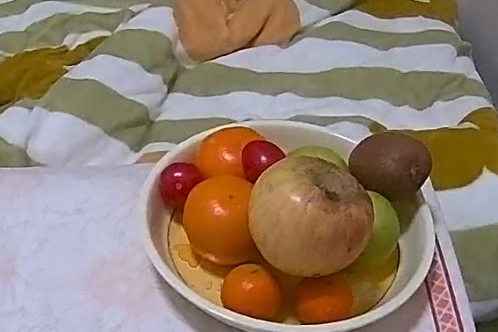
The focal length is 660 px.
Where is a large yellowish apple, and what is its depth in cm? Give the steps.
Pixel: (308, 212)
Endpoints: (250, 202), (370, 233)
Size in pixels = sqrt((370 - 250)**2 + (233 - 202)**2) = 124 px
Physical size ~ 7.0 cm
Depth = focal length * physical size / size in pixels = 660 * 7.0 / 124 = 37.3 cm
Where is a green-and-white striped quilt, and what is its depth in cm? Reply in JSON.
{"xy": [6, 42], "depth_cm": 102.2}
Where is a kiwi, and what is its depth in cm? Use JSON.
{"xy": [391, 165], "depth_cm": 41.7}
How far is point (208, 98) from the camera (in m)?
0.92
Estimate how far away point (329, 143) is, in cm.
49.2
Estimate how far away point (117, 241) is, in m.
0.46
